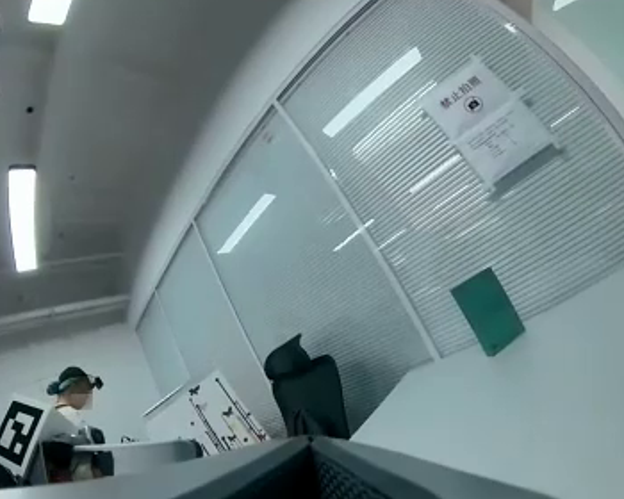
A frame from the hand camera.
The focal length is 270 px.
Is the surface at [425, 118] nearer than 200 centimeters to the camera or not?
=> Yes
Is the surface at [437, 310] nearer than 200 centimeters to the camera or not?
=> Yes
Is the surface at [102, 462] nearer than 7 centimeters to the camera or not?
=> No
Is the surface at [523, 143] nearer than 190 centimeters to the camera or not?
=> Yes
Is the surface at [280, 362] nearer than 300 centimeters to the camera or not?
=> Yes
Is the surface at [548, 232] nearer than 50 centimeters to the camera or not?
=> No
